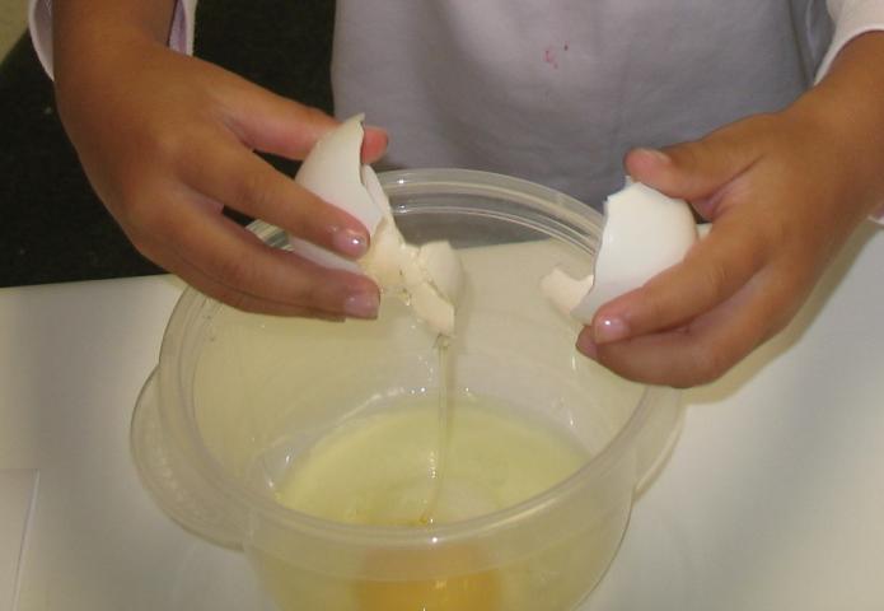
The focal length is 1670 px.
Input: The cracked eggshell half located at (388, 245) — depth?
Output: It's 44.5 cm away.
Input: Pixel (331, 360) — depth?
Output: It's 54.4 cm away.
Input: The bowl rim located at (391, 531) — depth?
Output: It's 42.7 cm away.
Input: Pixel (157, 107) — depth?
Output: It's 48.0 cm away.
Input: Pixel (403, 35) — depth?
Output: It's 66.7 cm away.
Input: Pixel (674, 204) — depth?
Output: It's 44.4 cm away.
